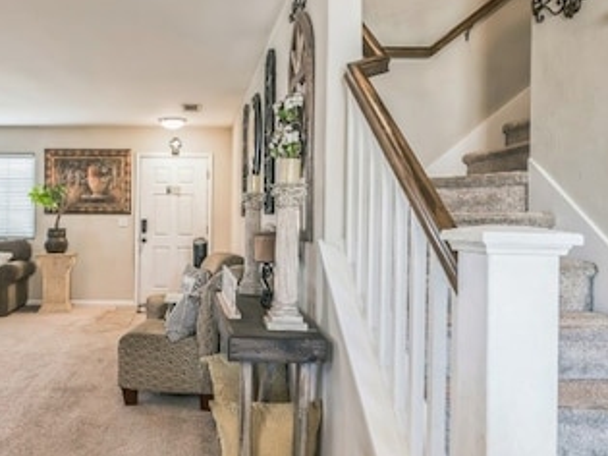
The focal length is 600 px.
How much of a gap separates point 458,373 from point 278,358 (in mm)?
1084

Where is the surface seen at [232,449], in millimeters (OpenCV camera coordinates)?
(-318, 940, 2604)

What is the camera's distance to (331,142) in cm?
242

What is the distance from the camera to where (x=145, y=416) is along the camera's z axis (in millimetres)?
3565

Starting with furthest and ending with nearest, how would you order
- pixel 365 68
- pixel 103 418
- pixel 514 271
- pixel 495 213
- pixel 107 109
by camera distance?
pixel 107 109, pixel 103 418, pixel 495 213, pixel 365 68, pixel 514 271

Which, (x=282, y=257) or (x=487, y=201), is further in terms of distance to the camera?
(x=487, y=201)

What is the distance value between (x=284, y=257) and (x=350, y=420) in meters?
0.64

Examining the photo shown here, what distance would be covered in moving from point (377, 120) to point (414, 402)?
841 millimetres

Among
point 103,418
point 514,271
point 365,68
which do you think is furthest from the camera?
point 103,418

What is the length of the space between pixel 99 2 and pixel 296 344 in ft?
7.50

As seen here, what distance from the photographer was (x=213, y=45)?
169 inches

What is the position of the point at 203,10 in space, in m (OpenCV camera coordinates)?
(-0.61, -1.31, 3.55)

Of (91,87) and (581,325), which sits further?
(91,87)

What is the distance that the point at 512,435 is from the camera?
1253 millimetres

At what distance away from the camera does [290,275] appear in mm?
2430

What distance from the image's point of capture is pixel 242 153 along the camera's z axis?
6.17 m

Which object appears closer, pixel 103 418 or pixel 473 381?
pixel 473 381

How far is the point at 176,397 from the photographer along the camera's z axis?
13.1 ft

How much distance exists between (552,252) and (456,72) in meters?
2.78

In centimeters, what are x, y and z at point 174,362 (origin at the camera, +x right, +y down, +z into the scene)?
(-82, 84, 372)

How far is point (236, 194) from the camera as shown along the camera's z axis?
7136mm

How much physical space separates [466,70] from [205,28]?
1628mm

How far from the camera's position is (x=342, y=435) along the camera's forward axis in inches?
87.3
